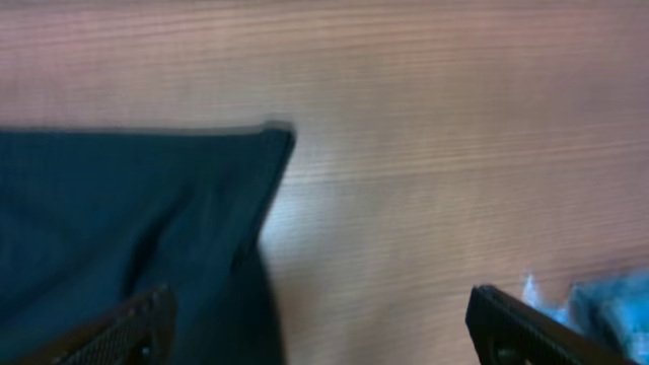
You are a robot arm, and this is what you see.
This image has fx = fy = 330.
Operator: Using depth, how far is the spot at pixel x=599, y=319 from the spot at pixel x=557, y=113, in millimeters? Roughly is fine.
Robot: Roughly 169 mm.
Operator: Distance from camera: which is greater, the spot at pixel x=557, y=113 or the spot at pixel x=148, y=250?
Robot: The spot at pixel x=557, y=113.
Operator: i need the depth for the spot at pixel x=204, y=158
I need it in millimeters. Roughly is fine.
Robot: Roughly 241 mm.
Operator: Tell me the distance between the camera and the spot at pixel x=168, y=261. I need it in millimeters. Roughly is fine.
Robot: Roughly 224 mm.
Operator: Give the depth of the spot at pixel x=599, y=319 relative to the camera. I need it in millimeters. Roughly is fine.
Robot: Roughly 234 mm.
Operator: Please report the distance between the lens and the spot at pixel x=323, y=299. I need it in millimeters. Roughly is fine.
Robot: Roughly 234 mm.
